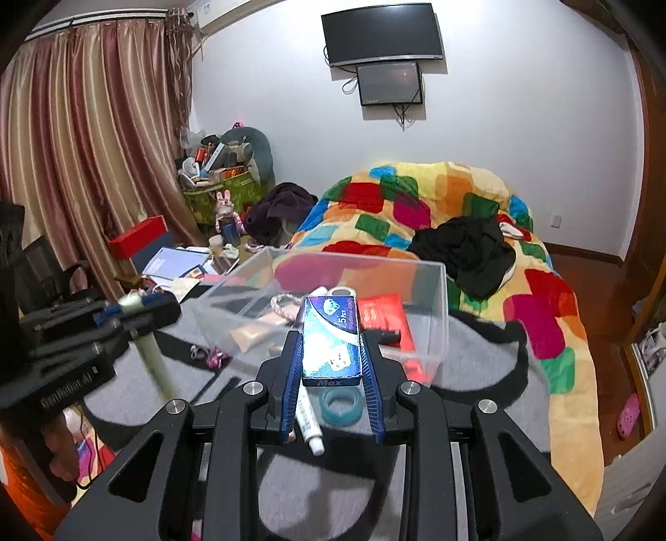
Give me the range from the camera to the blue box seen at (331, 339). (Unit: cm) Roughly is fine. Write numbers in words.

twelve centimetres

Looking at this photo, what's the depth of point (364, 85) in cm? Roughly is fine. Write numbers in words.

one hundred twenty-six centimetres

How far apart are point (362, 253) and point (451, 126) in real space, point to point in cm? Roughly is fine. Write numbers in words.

one hundred thirty-three centimetres

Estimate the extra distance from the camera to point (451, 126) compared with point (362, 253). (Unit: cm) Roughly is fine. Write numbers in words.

seventy centimetres

